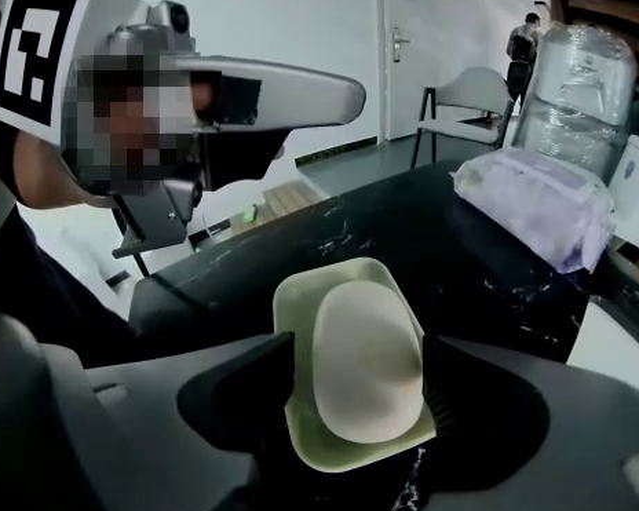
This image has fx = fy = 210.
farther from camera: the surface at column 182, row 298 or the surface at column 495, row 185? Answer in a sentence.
Seen from the camera, of the surface at column 182, row 298 and the surface at column 495, row 185 the further one is the surface at column 182, row 298.

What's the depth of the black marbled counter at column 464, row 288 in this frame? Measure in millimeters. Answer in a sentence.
In this image, the depth of the black marbled counter at column 464, row 288 is roughly 146 millimetres.

